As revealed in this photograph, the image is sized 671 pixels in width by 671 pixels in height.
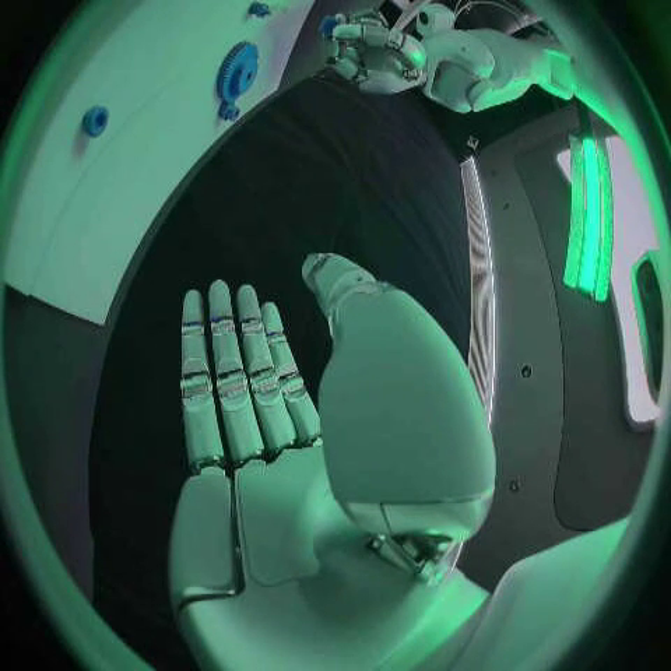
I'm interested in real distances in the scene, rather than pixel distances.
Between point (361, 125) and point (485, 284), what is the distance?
4.556 feet

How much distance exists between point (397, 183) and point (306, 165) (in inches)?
24.77

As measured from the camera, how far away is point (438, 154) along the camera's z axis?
1381 millimetres

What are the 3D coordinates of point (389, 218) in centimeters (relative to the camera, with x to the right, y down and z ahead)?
(30.9, -49.4, 90.0)

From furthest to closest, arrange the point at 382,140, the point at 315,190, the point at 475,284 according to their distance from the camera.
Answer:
1. the point at 475,284
2. the point at 382,140
3. the point at 315,190

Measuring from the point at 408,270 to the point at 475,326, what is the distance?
85.4 cm

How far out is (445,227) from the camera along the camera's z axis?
121.7 cm

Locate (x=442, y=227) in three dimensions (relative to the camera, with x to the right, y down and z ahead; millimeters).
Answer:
(846, -655, 1195)

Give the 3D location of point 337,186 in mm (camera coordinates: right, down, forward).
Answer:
(28, -522, 731)

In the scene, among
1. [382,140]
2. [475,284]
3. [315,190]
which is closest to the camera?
[315,190]

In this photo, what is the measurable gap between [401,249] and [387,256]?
0.129 metres

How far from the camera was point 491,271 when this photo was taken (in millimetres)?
1252

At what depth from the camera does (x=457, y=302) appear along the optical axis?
3.926ft

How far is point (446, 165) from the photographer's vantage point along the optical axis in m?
1.442

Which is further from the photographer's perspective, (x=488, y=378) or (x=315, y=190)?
(x=488, y=378)

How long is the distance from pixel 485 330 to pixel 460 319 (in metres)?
0.299

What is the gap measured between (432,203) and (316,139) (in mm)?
962

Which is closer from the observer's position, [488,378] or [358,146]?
[358,146]

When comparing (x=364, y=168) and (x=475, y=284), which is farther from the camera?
(x=475, y=284)

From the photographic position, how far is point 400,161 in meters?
1.020

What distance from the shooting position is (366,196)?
826mm

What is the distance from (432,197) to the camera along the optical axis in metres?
1.174

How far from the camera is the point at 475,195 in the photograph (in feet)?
4.777
